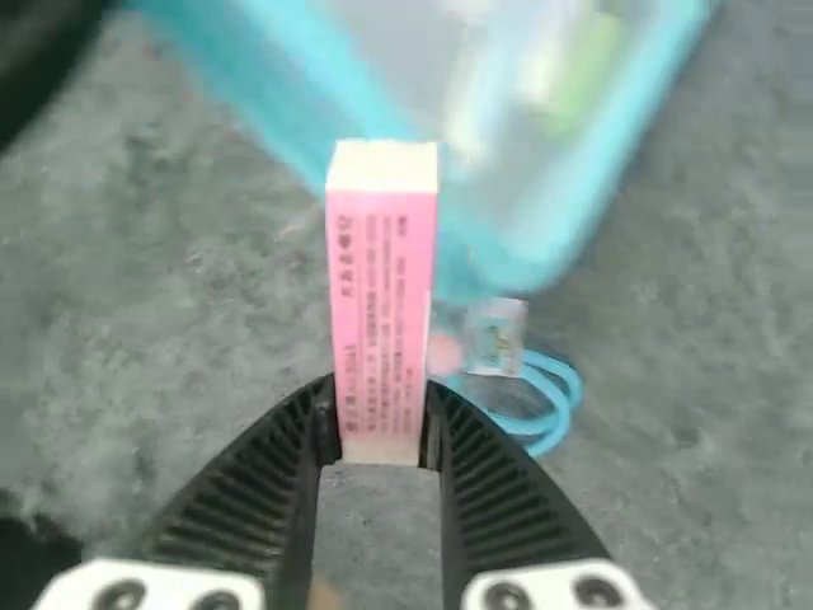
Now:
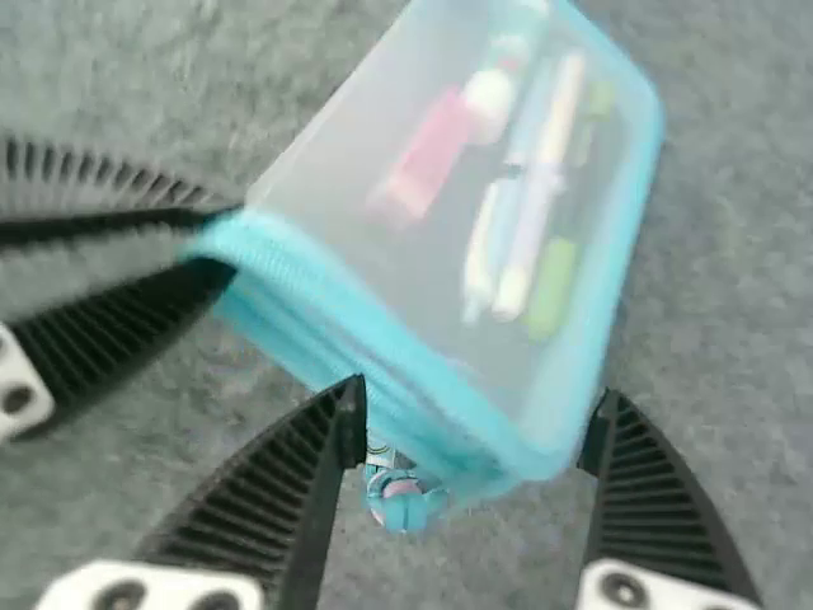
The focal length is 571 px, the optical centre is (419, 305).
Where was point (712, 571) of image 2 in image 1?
on the gripper
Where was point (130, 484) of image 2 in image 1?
[205, 327]
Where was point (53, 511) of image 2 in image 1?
[138, 353]
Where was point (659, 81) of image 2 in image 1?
out of view
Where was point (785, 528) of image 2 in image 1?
out of view
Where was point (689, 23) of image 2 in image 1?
out of view
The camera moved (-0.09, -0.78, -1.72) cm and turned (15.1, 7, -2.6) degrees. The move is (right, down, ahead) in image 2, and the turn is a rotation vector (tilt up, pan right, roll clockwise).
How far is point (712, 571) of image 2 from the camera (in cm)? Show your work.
Match in image 1: it moves with the camera, so can't triangulate
Estimated depth: about 8.0 cm
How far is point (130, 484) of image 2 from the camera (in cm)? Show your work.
Match in image 1: (205, 327)
Lens distortion: small
With the camera's turn undone = (205, 327) rotated by (-15.1, -7, 2.6) degrees = (104, 476)
Disparity in x = 104 - 130 = -26 px
Pixels from centre = 104 - 419 = -315 px
Depth = (focal length * move right - pixels from centre * move ahead) / disparity = (571 * (-0.09) - (-315) * (-1.72)) / (-26) = (-51.39 - 541.8) / (-26) = -593.19 / (-26) = 22.8 cm
